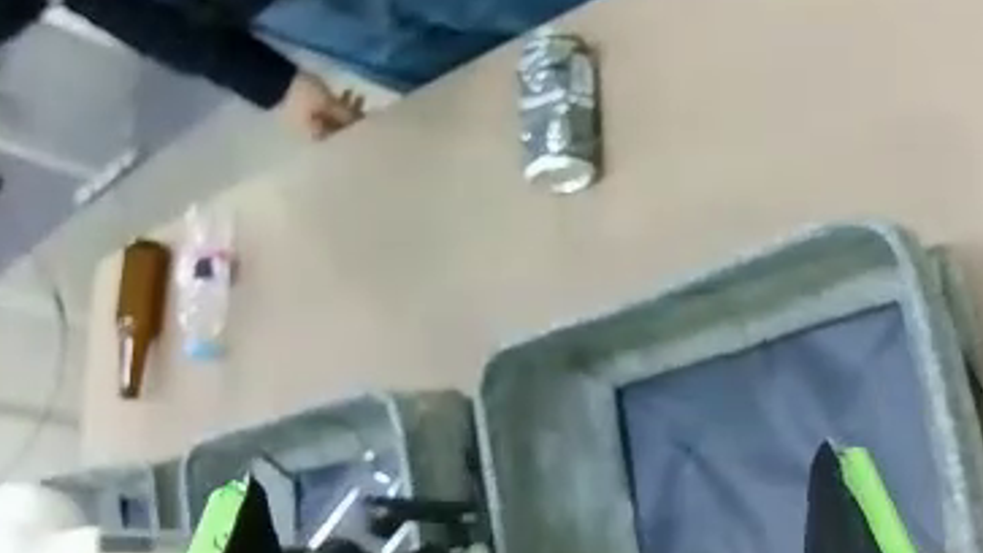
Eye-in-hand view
Ignore everything else; how wide is the grey can at <564, 109> in cm? Leave out the unit.
=> 6.1
Distance from camera: which is greater, the grey can at <564, 109> or the worktop at <859, 52>?
=> grey can
Taking depth into account, what's the distance between the worktop at <859, 52> and the grey can at <564, 109> in cm? Leave out the unit.
=> 21.8
